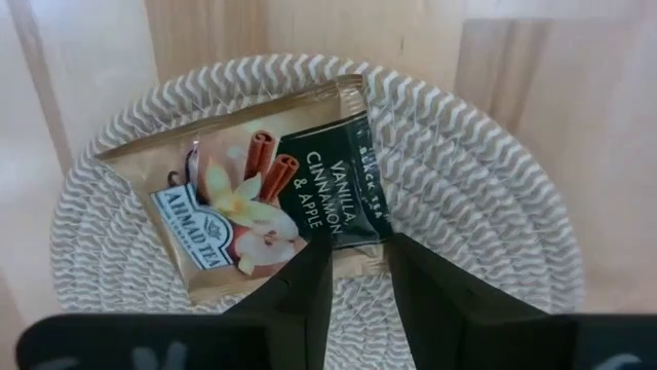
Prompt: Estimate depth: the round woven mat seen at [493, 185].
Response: 9.9 cm

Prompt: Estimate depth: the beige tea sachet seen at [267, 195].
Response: 9.9 cm

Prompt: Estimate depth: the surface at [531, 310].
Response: 6.0 cm

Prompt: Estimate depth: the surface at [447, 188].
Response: 10.2 cm

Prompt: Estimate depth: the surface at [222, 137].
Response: 9.5 cm

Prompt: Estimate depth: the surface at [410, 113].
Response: 9.4 cm

